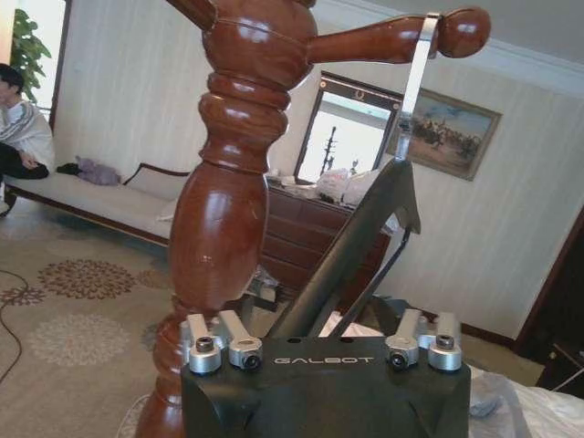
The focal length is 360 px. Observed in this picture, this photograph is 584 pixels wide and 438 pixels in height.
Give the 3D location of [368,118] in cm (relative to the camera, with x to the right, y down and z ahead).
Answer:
(64.3, -91.7, 314.4)

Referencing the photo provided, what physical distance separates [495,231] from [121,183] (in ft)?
11.69

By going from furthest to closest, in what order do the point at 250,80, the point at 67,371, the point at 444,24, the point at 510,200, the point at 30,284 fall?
1. the point at 510,200
2. the point at 30,284
3. the point at 67,371
4. the point at 250,80
5. the point at 444,24

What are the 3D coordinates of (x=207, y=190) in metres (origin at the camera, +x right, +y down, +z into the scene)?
(-0.069, -0.026, 0.284)

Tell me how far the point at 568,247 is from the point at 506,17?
199.8 centimetres

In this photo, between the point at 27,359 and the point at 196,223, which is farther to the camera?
the point at 27,359

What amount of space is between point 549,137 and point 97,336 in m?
3.71

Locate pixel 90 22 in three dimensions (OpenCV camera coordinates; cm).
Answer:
(-186.7, -183.8, 326.2)

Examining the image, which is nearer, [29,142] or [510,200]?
[29,142]

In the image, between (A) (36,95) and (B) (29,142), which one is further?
(A) (36,95)

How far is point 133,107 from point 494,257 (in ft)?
11.99

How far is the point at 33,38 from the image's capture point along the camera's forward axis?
3537 millimetres

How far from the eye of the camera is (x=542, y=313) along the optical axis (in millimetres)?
3249

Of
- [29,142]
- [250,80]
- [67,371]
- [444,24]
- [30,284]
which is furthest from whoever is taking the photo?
[29,142]

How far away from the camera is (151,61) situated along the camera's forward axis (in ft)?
10.74

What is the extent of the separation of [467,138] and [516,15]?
0.96 meters

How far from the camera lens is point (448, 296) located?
344.6 centimetres

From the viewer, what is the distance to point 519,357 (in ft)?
10.93

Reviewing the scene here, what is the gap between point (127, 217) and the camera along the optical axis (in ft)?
9.17

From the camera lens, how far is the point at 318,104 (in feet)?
10.32

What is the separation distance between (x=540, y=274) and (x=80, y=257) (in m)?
3.93

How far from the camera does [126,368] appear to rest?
1763 mm

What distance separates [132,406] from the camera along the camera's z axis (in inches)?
60.97
